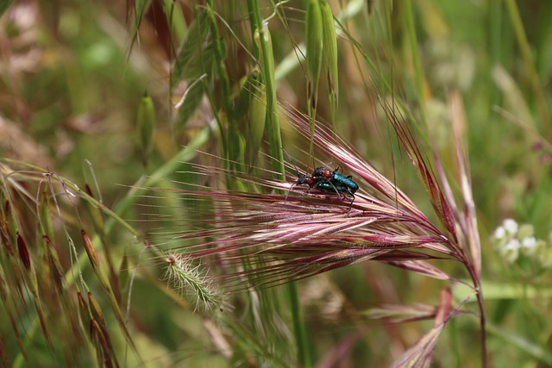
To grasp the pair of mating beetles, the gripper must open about 0.4 cm.
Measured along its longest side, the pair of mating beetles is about 1.1 cm.
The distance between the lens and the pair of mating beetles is 16.6 cm.
